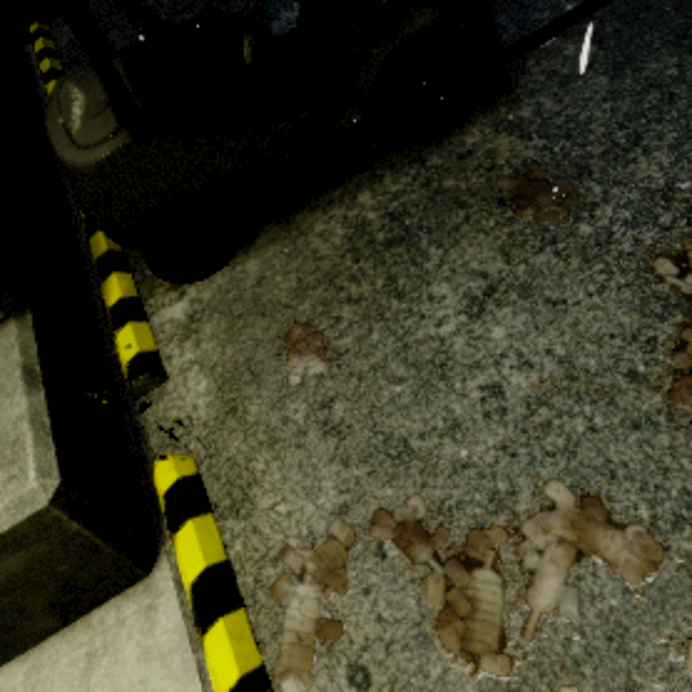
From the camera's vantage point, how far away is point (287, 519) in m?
3.91

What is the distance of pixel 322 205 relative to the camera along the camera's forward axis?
4876 mm

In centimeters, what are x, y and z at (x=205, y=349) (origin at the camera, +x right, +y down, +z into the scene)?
(-81, -1, 458)

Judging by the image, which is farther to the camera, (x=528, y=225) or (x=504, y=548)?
(x=528, y=225)

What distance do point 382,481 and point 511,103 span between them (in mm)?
2431

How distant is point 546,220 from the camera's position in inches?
169

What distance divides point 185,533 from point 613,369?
2.06 meters

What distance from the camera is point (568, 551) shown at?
11.4 ft

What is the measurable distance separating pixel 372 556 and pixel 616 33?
339 cm

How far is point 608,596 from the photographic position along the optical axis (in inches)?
132

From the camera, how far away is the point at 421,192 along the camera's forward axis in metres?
4.66

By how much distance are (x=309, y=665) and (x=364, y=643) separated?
24 cm

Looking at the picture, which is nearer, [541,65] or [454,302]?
[454,302]

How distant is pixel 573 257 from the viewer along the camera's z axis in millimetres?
4121

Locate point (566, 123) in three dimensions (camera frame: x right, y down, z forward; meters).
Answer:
(1.26, -1.31, 4.58)

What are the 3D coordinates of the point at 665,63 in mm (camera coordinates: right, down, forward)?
(1833, -1649, 4569)

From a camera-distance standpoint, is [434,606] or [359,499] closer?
[434,606]

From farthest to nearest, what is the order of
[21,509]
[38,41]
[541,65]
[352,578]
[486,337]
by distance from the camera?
[38,41] > [541,65] > [486,337] > [352,578] > [21,509]

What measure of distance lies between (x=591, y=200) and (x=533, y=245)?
0.39 meters

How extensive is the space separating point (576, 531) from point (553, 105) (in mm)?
2448

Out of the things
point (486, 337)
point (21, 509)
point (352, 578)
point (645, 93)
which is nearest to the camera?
point (21, 509)

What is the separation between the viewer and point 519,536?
11.7 ft

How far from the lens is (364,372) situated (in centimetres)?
417
